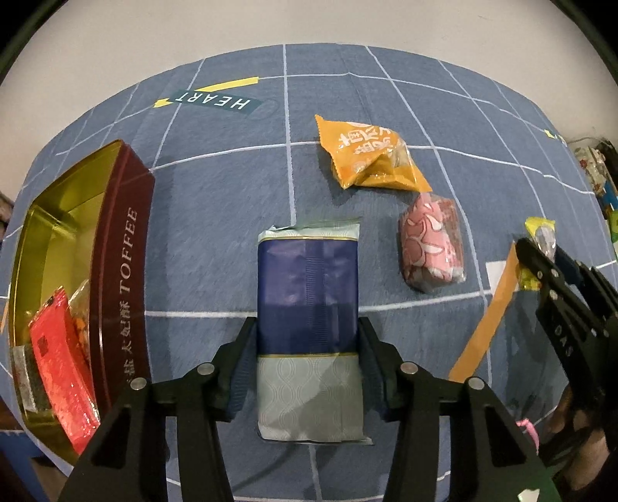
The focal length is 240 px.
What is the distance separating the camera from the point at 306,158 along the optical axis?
16.5 centimetres

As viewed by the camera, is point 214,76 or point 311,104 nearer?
point 311,104

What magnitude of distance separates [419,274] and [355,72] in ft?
0.817

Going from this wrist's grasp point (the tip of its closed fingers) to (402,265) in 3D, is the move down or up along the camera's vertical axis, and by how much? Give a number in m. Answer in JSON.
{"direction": "up", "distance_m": 0.033}

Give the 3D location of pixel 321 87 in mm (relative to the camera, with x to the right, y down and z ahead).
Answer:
(13, -183, 199)

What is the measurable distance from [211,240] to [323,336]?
93 mm

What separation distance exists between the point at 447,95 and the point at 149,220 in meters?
0.348

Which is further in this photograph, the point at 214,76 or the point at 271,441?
the point at 214,76

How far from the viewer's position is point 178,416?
5.1cm

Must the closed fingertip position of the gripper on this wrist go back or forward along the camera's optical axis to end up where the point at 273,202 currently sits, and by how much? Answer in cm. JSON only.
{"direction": "forward", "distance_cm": 2.3}

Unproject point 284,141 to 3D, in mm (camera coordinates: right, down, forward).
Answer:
(-19, -96, 171)

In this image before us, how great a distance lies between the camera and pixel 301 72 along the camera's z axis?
21.1 centimetres

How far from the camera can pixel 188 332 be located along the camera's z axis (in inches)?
4.99

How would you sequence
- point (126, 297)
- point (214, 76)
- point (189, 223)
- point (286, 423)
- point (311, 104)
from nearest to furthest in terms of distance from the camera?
point (286, 423)
point (126, 297)
point (189, 223)
point (311, 104)
point (214, 76)

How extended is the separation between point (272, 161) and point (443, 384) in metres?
0.171

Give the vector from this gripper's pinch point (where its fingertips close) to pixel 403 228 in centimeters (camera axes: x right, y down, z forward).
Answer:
(5.7, -5.5, 0.2)

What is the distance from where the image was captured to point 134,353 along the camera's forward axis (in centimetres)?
10.9

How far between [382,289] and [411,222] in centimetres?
4.2

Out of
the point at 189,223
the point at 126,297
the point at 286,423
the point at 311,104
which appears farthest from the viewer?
the point at 311,104

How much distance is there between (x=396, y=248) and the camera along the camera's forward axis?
14.1cm

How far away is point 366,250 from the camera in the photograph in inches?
5.57

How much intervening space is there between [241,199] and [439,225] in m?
0.125

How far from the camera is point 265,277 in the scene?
11.7 cm

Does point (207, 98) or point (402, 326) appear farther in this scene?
point (207, 98)

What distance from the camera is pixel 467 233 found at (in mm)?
144

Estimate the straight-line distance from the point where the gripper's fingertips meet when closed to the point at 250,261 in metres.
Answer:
0.050

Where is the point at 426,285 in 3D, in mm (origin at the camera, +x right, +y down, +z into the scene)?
(66, 13, 122)
